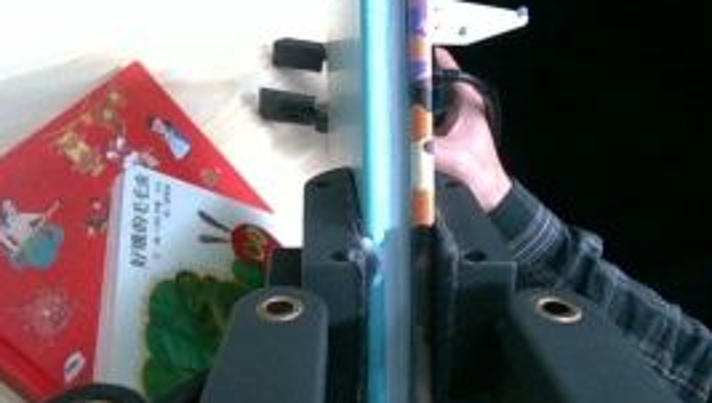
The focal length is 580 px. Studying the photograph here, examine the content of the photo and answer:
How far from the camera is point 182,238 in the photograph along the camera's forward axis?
0.292 meters

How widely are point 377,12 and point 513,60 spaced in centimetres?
122.9

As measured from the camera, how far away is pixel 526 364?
0.067 meters

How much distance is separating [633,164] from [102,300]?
4.028ft

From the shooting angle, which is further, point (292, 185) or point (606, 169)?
point (606, 169)

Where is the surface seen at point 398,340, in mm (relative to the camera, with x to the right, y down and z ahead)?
(6, 20, 85)

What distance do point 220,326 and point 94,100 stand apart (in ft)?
0.448

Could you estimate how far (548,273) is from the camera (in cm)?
46.8

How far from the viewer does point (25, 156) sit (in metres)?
0.256

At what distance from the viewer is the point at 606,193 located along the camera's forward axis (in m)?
1.302

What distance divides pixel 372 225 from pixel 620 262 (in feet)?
4.655

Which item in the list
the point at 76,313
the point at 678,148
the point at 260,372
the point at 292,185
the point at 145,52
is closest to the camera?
the point at 260,372

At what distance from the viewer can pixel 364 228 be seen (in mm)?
90

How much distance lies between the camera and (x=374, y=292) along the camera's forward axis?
0.086 m

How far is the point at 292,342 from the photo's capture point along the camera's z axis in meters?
0.066

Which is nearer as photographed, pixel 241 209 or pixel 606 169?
pixel 241 209

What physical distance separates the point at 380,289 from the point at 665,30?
1241 millimetres

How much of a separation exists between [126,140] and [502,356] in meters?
0.273

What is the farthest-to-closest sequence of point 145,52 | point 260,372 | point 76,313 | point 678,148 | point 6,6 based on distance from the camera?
point 678,148 > point 145,52 > point 6,6 > point 76,313 > point 260,372

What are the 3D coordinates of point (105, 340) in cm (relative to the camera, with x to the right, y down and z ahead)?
(-10.8, 6.0, 24.7)

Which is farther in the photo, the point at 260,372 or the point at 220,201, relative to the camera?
the point at 220,201

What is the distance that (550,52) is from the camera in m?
1.212

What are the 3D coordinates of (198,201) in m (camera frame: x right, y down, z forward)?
(-0.086, 0.000, 0.312)
